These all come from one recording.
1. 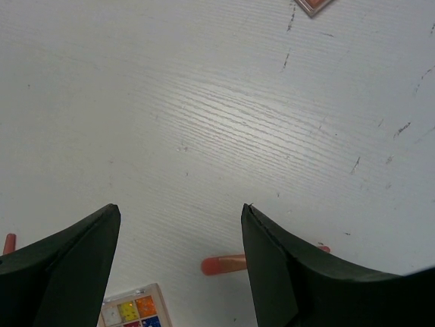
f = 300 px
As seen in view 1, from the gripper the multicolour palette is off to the left.
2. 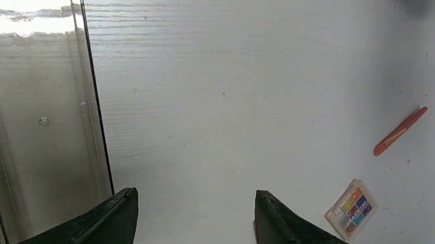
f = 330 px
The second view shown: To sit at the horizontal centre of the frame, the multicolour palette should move left.
